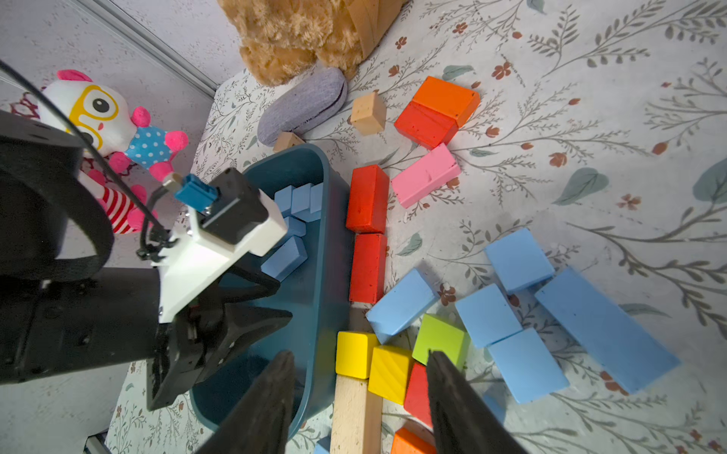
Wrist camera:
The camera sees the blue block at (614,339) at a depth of 0.14 m.
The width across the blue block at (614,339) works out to 0.03 m.
